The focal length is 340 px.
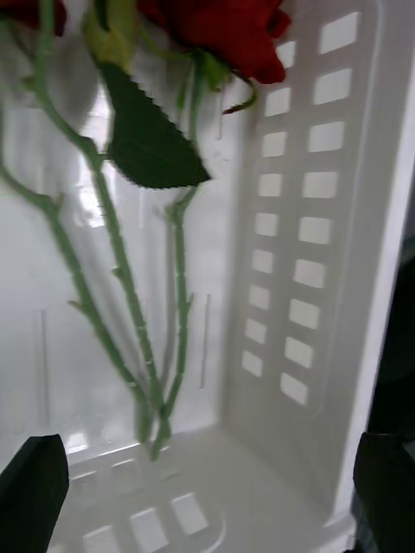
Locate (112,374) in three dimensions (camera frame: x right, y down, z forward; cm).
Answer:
(-5.8, 6.3, 21.9)

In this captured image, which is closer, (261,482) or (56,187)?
(56,187)

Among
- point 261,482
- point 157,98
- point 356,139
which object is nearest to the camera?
point 356,139

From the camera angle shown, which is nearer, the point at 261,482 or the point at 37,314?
the point at 37,314

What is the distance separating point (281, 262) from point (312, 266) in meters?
0.024

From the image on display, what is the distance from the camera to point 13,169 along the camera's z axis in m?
0.168

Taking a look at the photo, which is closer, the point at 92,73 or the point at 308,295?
the point at 92,73

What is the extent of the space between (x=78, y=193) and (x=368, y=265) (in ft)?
0.516

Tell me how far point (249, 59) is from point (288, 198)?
7.9 cm

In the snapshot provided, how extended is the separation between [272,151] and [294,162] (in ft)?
0.066

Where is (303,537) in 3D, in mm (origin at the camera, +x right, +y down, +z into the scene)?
(57, 146, 189)

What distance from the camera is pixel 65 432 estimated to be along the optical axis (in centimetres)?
21.2

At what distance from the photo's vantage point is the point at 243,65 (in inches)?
6.70

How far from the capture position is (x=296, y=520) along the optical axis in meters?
0.197

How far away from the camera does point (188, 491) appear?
21.1 cm

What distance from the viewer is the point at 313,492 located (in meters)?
0.207

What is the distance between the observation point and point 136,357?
0.734 ft

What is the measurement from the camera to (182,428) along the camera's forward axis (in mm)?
256

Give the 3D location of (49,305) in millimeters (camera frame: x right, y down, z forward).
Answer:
(-86, 16, 191)

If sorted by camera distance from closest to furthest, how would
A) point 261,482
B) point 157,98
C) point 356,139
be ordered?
1. point 356,139
2. point 157,98
3. point 261,482

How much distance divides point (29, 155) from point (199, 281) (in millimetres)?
125

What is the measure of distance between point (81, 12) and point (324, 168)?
146 millimetres

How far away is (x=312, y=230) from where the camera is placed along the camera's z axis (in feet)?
0.642
